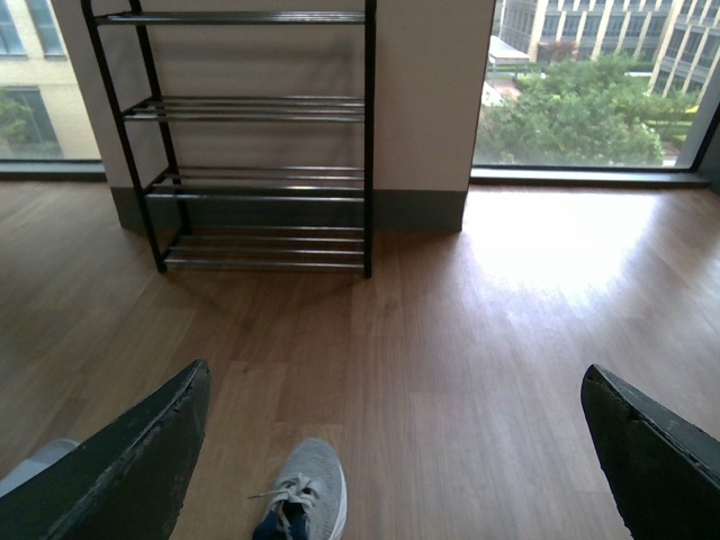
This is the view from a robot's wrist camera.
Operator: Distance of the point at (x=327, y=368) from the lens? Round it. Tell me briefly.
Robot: The distance from the camera to the point at (x=327, y=368) is 0.8 m.
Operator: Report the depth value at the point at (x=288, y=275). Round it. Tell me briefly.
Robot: In camera coordinates, the point at (x=288, y=275) has a depth of 1.0 m.
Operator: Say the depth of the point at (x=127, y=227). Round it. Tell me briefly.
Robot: Seen from the camera, the point at (x=127, y=227) lies at a depth of 1.2 m.
